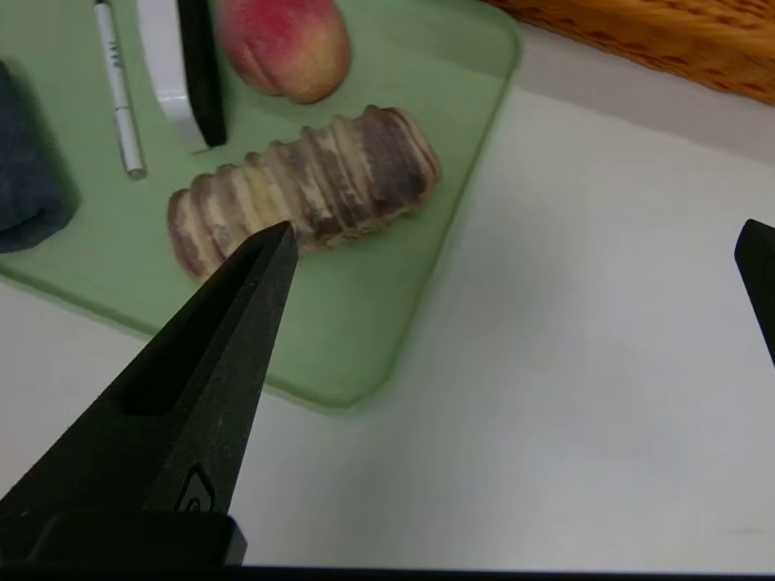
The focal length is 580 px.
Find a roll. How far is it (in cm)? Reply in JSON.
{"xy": [309, 181], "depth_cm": 30.5}
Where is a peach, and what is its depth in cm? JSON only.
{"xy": [282, 29], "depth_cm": 30.4}
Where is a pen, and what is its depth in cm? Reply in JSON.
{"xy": [117, 84], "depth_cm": 36.5}
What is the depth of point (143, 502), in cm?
6.0
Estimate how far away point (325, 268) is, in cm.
33.7
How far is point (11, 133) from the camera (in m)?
0.327
